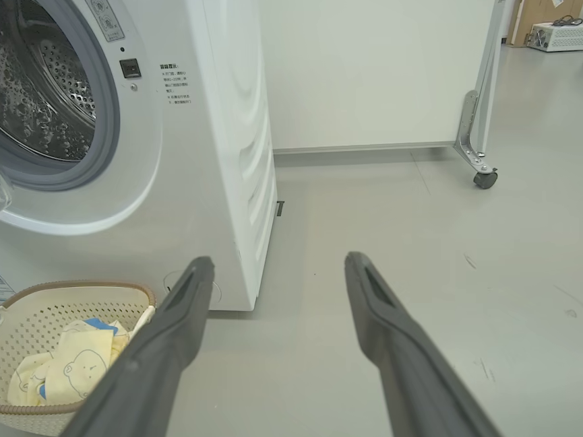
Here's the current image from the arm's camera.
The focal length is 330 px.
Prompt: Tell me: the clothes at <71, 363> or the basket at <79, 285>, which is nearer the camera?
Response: The clothes is nearer.

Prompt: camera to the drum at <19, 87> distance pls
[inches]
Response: Looks like 23.5in.

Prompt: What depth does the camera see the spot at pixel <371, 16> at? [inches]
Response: I'd estimate 35.9in.

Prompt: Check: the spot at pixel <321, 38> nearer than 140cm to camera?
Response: Yes.

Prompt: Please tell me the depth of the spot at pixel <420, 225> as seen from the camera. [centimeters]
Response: I'd say 87.5cm.

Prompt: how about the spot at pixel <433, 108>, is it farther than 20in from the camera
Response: Yes.

